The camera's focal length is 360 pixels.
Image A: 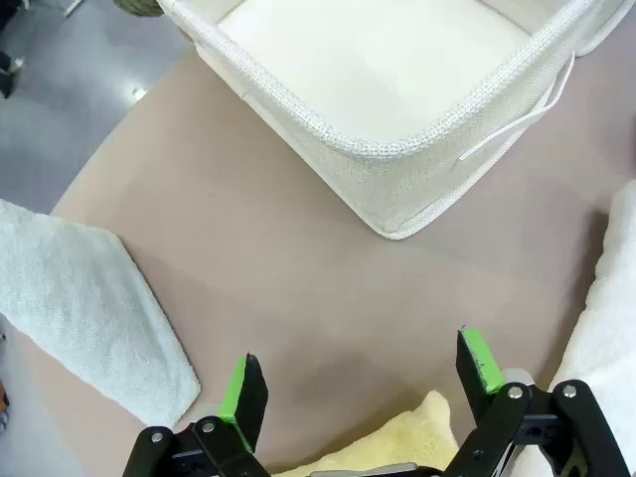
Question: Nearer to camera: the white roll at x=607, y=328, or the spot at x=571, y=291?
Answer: The white roll at x=607, y=328 is nearer.

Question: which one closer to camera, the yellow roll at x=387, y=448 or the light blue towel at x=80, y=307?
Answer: The yellow roll.

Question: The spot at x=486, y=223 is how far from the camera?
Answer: The spot at x=486, y=223 sits about 22.9 centimetres away.

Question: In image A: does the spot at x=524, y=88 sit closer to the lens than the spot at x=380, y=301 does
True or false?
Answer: true

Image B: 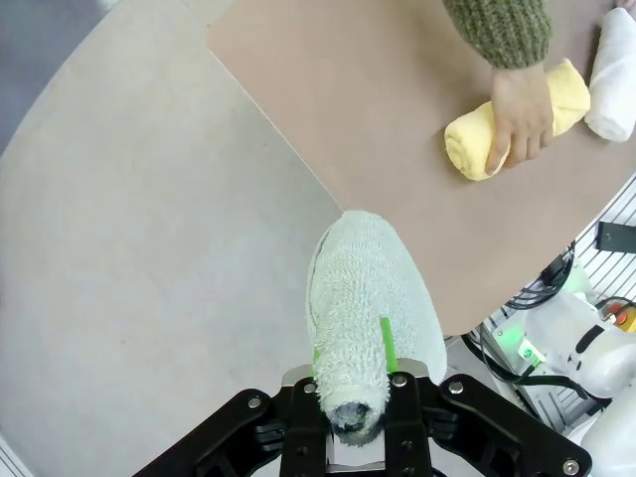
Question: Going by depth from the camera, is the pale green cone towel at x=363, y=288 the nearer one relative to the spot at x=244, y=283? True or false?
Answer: true

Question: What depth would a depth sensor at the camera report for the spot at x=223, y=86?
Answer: It's about 129.8 centimetres away.

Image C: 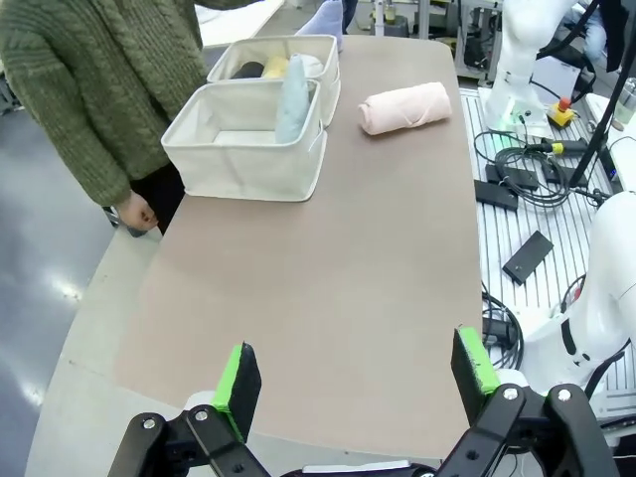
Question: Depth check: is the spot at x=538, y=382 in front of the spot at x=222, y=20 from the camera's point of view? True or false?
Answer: true

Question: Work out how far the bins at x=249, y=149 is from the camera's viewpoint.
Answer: It's 59.1 centimetres away.

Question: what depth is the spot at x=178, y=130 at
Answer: The camera is 67.6 centimetres from the spot at x=178, y=130.

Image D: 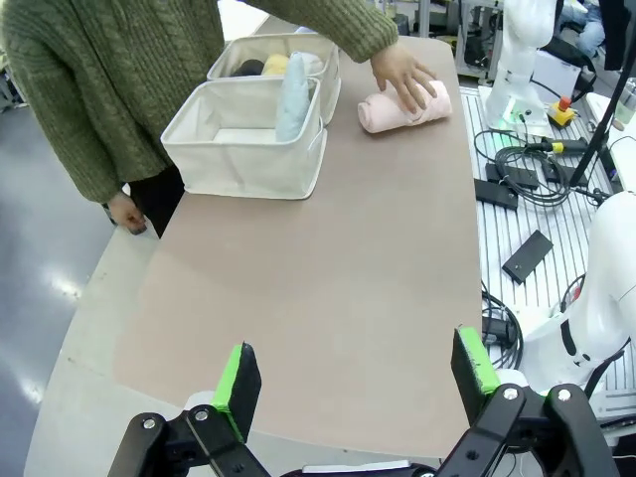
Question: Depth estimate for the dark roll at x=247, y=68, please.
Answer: It's about 86.2 centimetres away.

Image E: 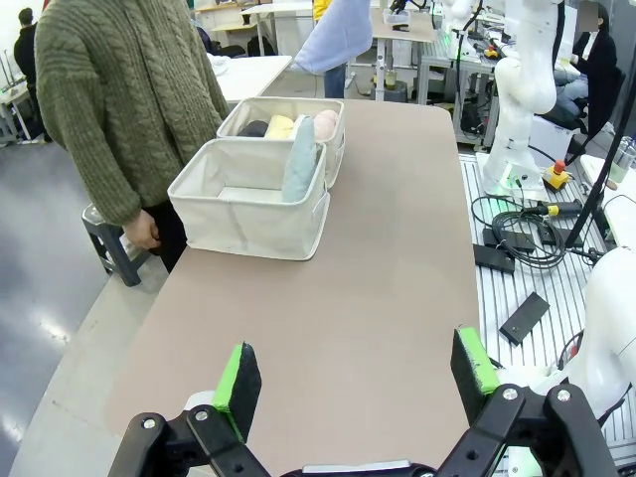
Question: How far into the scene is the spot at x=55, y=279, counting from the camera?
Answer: 186.7 centimetres from the camera.

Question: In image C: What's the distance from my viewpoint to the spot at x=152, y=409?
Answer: I'd estimate 129.1 centimetres.

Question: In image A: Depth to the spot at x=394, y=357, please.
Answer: 23.5 centimetres.

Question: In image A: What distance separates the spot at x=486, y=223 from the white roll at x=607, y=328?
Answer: Approximately 11.0 centimetres.

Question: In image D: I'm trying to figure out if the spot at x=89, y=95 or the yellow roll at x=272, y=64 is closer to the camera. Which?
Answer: The spot at x=89, y=95 is nearer the lens.

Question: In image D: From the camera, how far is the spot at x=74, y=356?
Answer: That's 143.9 centimetres.

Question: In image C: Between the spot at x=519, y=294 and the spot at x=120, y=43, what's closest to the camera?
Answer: Looks like the spot at x=120, y=43.

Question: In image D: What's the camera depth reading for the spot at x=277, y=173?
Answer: The depth is 63.5 centimetres.

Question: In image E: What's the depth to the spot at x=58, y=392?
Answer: About 132.7 centimetres.

